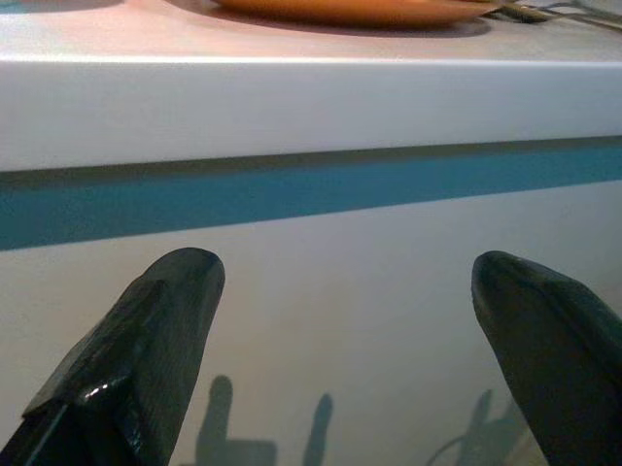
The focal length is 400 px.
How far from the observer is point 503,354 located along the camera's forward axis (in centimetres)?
8.9

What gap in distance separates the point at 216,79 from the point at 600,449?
0.490 feet

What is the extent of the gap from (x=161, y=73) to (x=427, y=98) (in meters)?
0.113

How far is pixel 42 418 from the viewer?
0.055 metres

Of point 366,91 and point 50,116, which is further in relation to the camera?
point 366,91

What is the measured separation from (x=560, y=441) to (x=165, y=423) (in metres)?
0.071

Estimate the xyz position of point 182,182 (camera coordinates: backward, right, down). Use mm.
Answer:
(-185, -61, -24)

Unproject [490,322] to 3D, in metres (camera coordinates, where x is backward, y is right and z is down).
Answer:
(-0.094, 0.042, 0.021)

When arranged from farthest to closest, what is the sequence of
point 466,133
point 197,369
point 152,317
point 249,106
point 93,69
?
point 466,133 → point 249,106 → point 93,69 → point 197,369 → point 152,317

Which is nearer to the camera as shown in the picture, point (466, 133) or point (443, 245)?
point (466, 133)

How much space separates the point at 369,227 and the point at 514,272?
16.4cm

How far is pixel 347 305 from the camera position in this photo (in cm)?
28.7

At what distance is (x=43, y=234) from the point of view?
0.180 metres

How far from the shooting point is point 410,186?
0.236 metres

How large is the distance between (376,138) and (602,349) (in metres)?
0.143

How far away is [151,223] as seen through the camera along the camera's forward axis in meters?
0.196

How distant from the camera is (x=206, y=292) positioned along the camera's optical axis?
0.091m

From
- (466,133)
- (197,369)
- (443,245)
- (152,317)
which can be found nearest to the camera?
(152,317)

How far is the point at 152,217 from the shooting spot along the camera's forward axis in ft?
0.636

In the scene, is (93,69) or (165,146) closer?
(93,69)

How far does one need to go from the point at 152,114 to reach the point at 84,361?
111 mm

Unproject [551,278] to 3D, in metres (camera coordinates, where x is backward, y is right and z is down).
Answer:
(-0.076, 0.046, 0.009)

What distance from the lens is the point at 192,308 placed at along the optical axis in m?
0.081
